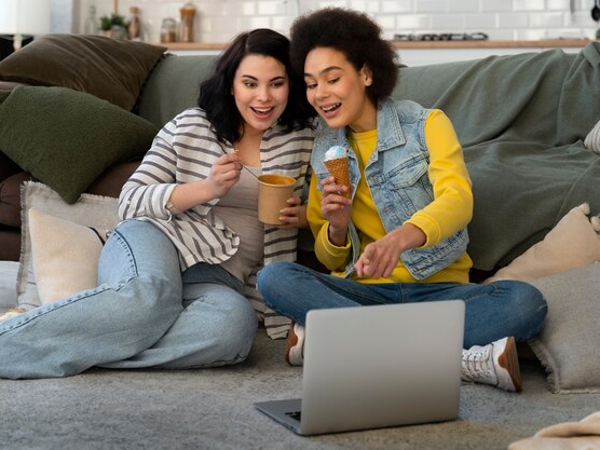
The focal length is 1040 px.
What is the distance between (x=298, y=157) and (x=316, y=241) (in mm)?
268

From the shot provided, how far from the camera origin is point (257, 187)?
268cm

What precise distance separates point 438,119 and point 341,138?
24 cm

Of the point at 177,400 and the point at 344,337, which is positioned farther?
the point at 177,400

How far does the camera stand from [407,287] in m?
2.44

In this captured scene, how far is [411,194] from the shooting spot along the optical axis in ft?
8.07

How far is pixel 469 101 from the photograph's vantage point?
349 cm

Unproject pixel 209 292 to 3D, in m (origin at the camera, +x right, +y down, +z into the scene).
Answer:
(-0.22, 0.17, 2.54)

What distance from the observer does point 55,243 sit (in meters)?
2.85

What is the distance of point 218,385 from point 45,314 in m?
0.42

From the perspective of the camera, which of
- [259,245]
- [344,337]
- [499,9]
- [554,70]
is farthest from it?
[499,9]

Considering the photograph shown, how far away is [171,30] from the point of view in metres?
6.39

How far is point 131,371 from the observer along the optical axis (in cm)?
240

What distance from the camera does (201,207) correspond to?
8.70 ft

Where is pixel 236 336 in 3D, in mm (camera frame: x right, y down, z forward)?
(-148, 260, 2430)

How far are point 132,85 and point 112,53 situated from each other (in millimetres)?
148

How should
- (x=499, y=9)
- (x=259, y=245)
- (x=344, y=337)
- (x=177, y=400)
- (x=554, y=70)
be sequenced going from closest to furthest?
(x=344, y=337)
(x=177, y=400)
(x=259, y=245)
(x=554, y=70)
(x=499, y=9)

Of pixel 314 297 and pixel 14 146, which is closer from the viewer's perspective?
pixel 314 297

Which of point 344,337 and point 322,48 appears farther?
point 322,48

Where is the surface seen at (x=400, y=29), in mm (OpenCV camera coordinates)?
(598, -1158, 6163)

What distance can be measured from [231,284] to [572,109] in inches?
53.0

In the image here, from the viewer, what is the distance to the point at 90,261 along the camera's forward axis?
2831 mm

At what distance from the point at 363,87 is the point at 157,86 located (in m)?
1.61
